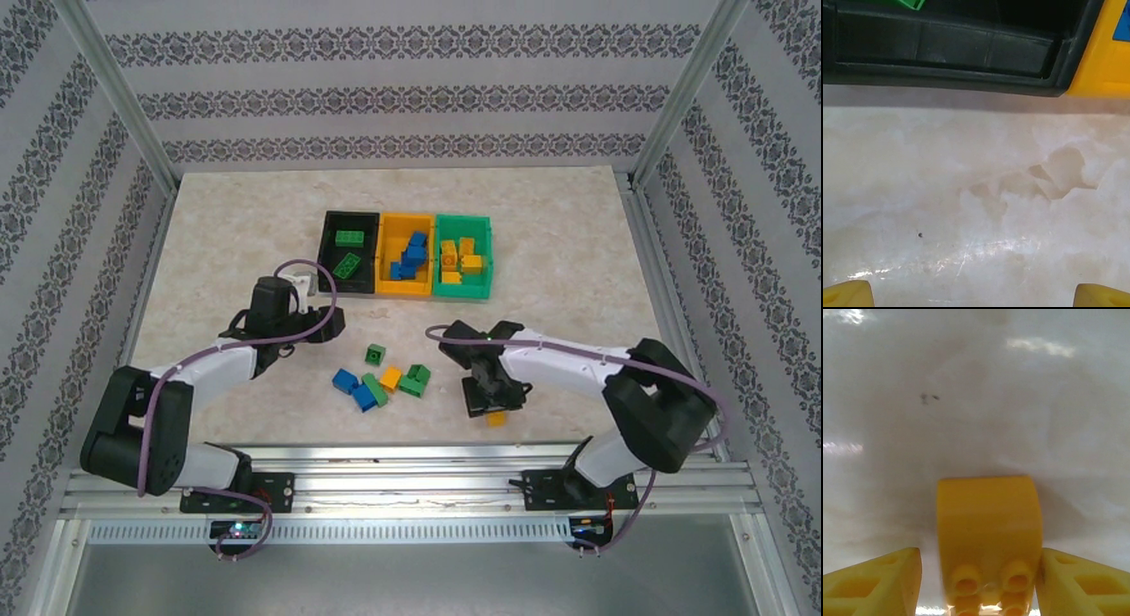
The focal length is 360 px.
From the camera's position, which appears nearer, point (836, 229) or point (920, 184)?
point (836, 229)

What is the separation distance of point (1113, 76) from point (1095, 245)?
0.291 ft

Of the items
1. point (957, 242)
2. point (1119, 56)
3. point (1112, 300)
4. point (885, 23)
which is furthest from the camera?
point (1119, 56)

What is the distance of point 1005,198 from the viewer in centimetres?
17.6

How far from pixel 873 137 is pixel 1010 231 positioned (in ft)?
0.254

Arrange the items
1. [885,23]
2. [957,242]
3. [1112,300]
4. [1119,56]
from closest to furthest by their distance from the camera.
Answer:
[1112,300], [885,23], [957,242], [1119,56]

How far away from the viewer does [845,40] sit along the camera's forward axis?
0.400 ft

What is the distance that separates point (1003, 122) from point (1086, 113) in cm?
6.1

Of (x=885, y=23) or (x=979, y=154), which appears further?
(x=979, y=154)

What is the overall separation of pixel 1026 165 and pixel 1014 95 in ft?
0.130

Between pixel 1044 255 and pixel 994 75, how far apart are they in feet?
0.296

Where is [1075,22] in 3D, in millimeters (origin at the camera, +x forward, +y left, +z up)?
(157, -42, 56)

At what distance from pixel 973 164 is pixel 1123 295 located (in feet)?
0.335

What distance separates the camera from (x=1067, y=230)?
186 millimetres

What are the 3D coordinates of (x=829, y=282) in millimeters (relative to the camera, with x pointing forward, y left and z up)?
(130, 55, -48)

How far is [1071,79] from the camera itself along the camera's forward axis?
17.0cm

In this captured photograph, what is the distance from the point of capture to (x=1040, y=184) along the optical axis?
188 millimetres

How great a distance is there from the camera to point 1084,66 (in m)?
0.167

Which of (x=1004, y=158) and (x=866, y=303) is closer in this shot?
(x=866, y=303)

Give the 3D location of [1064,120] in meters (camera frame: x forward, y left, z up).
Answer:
(0.209, -0.051, 0.019)

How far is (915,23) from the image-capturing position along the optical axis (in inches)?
5.20

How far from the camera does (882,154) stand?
0.155 meters

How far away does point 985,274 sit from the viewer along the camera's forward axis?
0.159 meters
